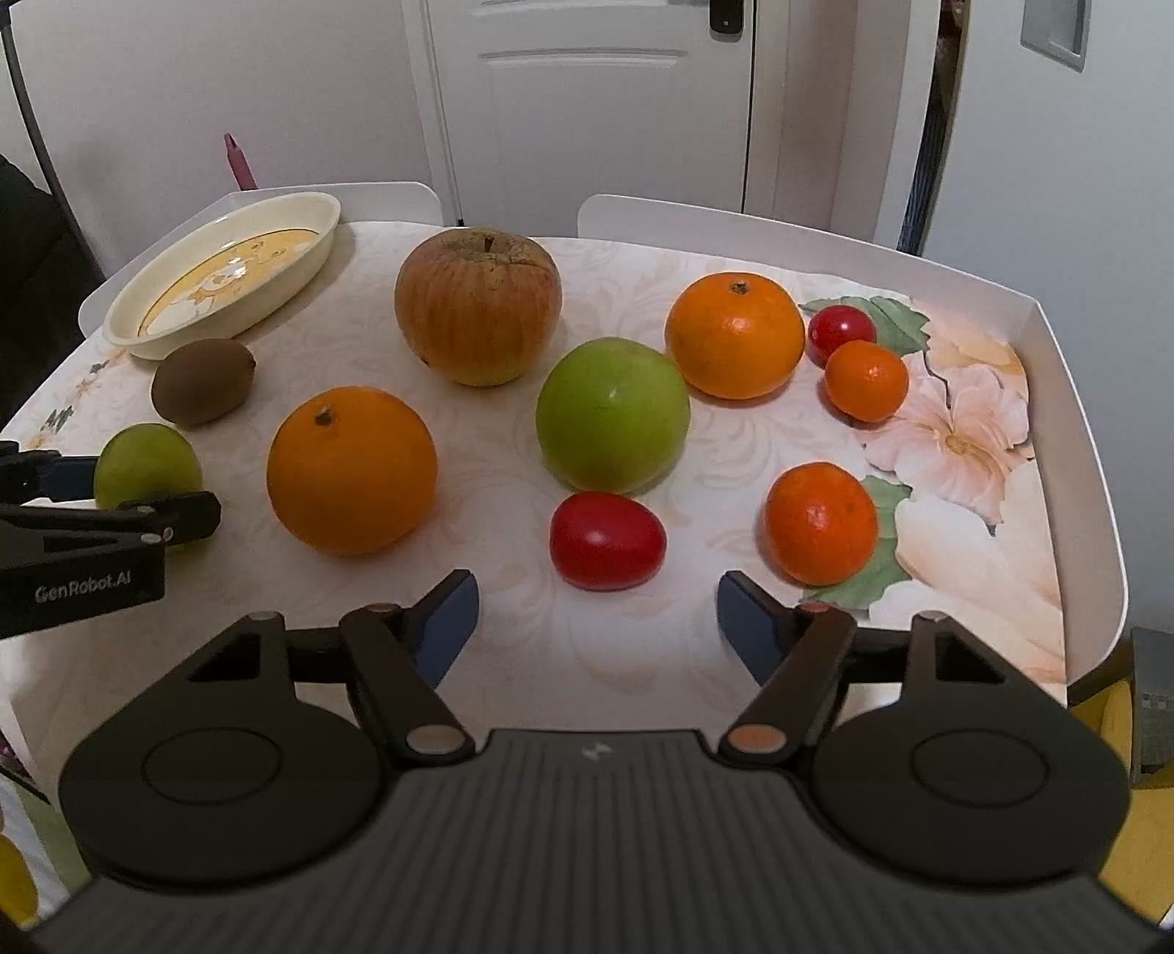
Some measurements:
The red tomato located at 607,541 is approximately 3.6 centimetres in width.
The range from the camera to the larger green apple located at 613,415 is 17.4 centimetres.
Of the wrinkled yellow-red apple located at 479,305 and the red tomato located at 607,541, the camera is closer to the red tomato.
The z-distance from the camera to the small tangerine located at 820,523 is 15.4 centimetres.
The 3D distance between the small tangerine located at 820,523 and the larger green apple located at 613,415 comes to 7.3 centimetres.
